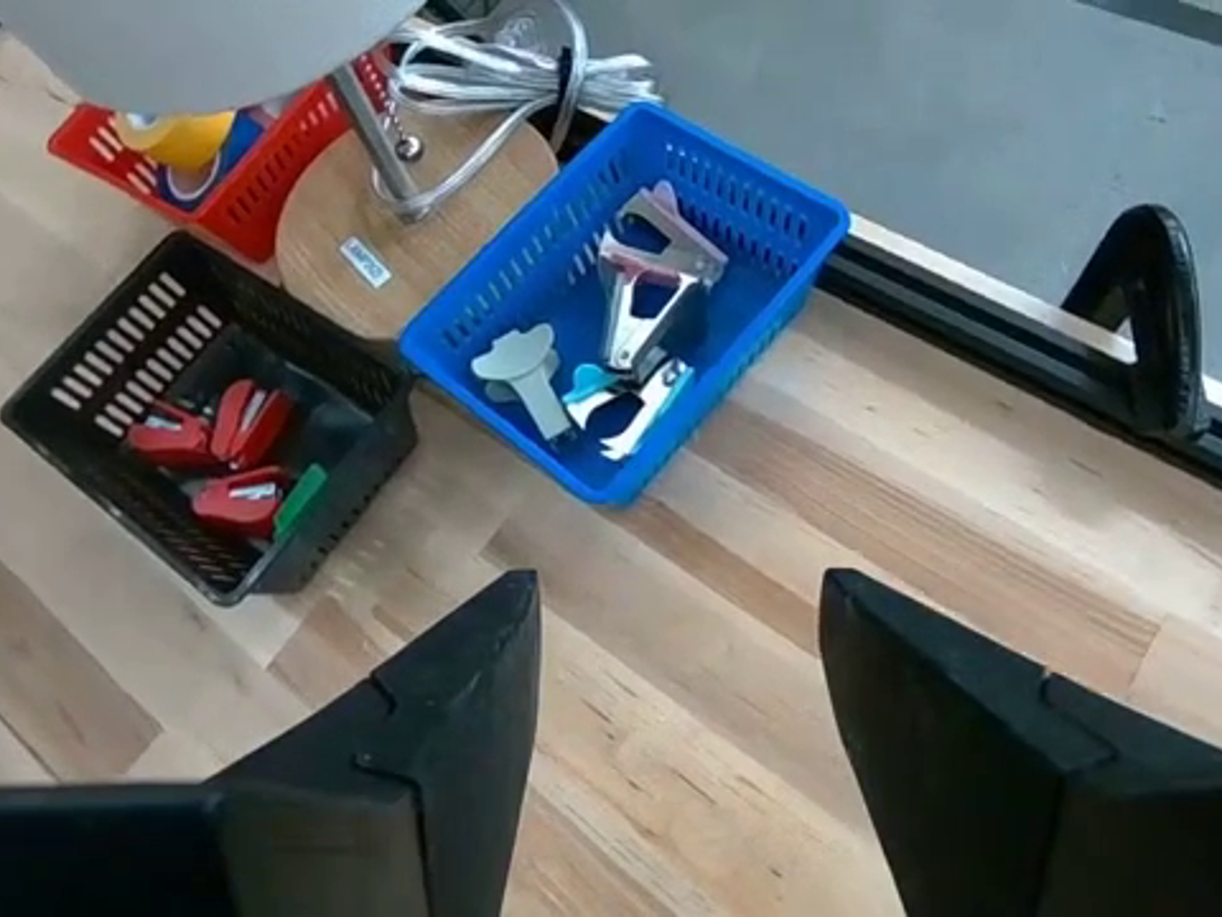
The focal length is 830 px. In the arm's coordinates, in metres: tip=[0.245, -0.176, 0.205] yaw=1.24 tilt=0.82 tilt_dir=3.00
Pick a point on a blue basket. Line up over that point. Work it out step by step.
Blue basket: at (528, 284)
Where the gripper would land: (761, 760)
Error right in the picture ≈ -0.084 m
Error up in the picture ≈ 0.195 m
Picture right, in the arm's axes = (cos(yaw), sin(yaw)) = (cos(1.24), sin(1.24)) = (0.325, 0.946)
Picture up, in the arm's axes = (-sin(yaw), cos(yaw)) = (-0.946, 0.325)
Move = error right × picture right + error up × picture up = -0.084 × (0.325, 0.946) + 0.195 × (-0.946, 0.325) = (-0.212, -0.016) m
New position = tip + move = (0.245, -0.176) + (-0.212, -0.016) = (0.033, -0.192) m
Distance to move = √((-0.212)² + (-0.016)²) = 0.213 m
Lined up before moving (within 0.02 m)? 0.213 ≥ 0.02, so no
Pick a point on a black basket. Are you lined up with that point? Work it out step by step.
Black basket: at (194, 329)
Where the gripper would land: (761, 760)
Error right in the picture ≈ -0.251 m
Error up in the picture ≈ 0.195 m
Picture right, in the arm's axes = (cos(yaw), sin(yaw)) = (cos(1.24), sin(1.24)) = (0.325, 0.946)
Picture up, in the arm's axes = (-sin(yaw), cos(yaw)) = (-0.946, 0.325)
Move = error right × picture right + error up × picture up = -0.251 × (0.325, 0.946) + 0.195 × (-0.946, 0.325) = (-0.266, -0.174) m
New position = tip + move = (0.245, -0.176) + (-0.266, -0.174) = (-0.021, -0.350) m
Distance to move = √((-0.266)² + (-0.174)²) = 0.318 m
Lined up (within 0.02 m)? 0.318 ≥ 0.02, so no
